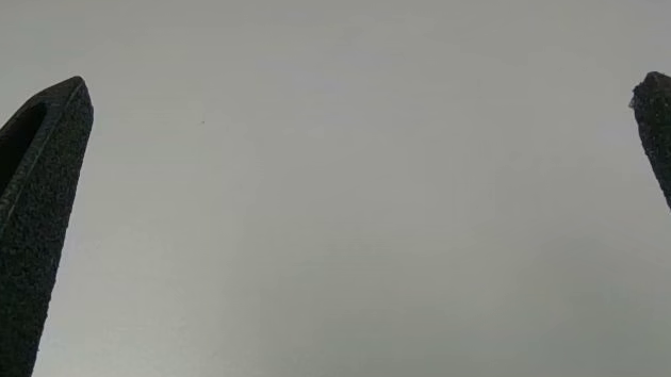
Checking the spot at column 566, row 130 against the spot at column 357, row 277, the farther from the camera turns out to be the spot at column 566, row 130.
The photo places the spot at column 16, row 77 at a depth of 0.348 m.
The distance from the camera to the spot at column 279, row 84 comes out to 0.341 m.
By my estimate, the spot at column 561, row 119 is 0.320 m from the camera.
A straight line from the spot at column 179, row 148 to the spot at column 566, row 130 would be 0.177 m long.
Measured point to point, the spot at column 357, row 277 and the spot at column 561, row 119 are 0.129 m apart.
